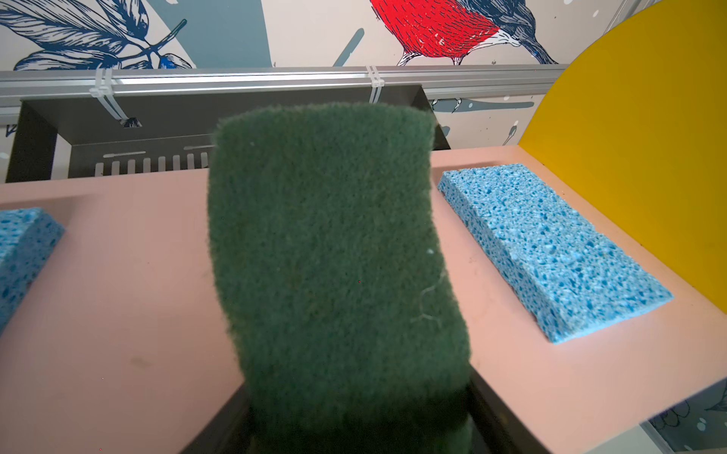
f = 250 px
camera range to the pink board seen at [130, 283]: 4.9 inches.
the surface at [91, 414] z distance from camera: 3.6 inches.
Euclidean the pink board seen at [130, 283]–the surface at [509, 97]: 23.0 inches.
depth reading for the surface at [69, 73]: 9.2 inches.
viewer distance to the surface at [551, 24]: 16.1 inches.
